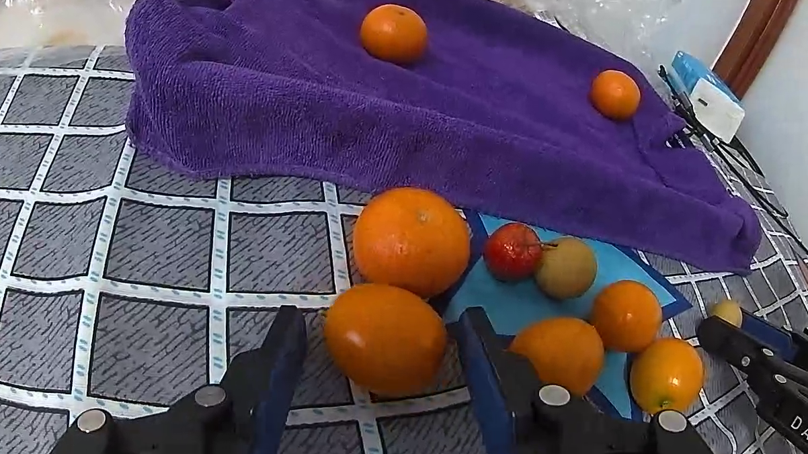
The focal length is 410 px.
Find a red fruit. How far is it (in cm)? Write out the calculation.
Location: (513, 247)
Edge pixels: (503, 225), (521, 279)
Size in the image = sqrt((521 - 503)**2 + (279 - 225)**2) = 57 px
Real size ~ 2.2 cm
Distance = focal length * real size / size in the image = 410 * 2.2 / 57 = 15.8 cm
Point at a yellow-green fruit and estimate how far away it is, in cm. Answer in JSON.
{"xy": [565, 271], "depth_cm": 14.8}
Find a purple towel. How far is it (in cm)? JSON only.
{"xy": [263, 80], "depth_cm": 13.5}
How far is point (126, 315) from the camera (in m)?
0.106
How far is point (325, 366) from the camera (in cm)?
11.8
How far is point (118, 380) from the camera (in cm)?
9.3
